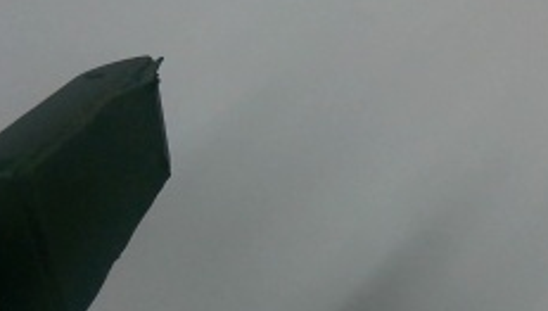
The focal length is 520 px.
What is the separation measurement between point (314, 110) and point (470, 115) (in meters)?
0.06

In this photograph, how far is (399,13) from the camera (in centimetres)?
21.3

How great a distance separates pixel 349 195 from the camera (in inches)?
6.85

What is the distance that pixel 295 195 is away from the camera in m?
0.17

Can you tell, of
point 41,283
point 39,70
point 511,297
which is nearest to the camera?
point 41,283

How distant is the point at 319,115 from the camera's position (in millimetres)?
190

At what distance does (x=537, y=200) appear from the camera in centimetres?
16.9

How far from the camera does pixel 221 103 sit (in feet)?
0.64

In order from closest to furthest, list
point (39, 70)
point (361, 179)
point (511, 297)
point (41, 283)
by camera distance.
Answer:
point (41, 283) < point (511, 297) < point (361, 179) < point (39, 70)

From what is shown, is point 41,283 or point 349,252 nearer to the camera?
point 41,283

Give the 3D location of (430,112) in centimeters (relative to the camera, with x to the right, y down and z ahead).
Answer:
(5.9, -1.6, 18.9)

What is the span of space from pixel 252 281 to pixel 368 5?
0.12 m

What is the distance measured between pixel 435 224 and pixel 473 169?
0.03 meters

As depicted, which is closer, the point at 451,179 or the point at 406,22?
the point at 451,179

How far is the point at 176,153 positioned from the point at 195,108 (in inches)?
0.75

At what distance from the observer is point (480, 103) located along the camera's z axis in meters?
0.19

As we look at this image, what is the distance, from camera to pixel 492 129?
18.4 cm

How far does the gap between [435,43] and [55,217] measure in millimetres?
172

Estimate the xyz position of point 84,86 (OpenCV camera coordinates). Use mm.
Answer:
(-29, -11, 85)

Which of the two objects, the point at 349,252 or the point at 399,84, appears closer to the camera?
the point at 349,252

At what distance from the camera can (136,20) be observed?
0.704 ft

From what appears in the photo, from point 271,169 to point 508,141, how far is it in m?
0.09

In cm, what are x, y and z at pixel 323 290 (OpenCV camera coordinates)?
(1.6, 4.1, 16.0)
